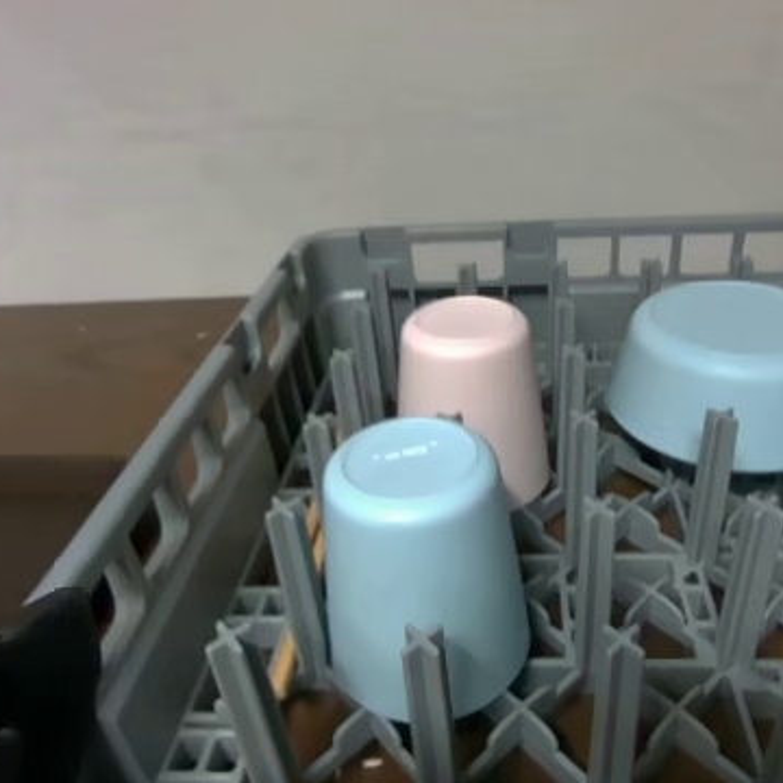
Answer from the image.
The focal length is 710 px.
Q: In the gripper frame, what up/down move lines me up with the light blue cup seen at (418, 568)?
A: 6.6 cm down
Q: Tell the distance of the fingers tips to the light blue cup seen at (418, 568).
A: 12.0 cm
